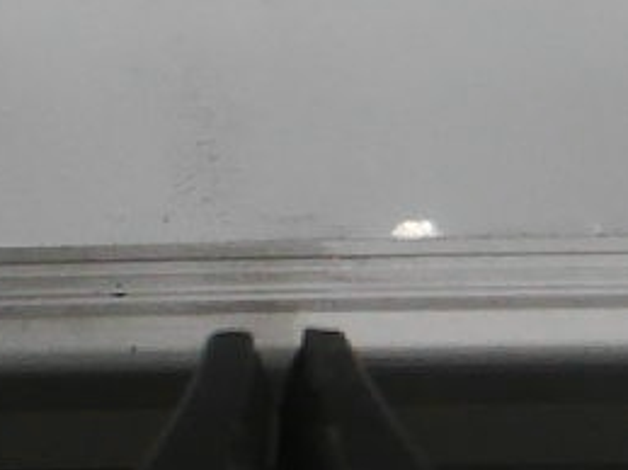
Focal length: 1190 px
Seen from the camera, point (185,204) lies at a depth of 194 mm.
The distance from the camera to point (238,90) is 193 mm.
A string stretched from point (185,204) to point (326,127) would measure 26 mm.
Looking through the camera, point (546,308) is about 188 mm away.
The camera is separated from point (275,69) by 193 mm.
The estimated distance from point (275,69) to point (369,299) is 40 mm.
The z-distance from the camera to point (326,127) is 193 mm.
